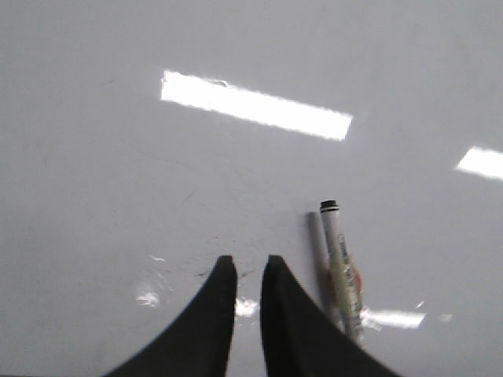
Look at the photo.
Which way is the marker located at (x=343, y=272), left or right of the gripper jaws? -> right
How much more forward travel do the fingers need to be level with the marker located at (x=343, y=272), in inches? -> roughly 6.1 in
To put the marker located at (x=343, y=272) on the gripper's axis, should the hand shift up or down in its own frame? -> down
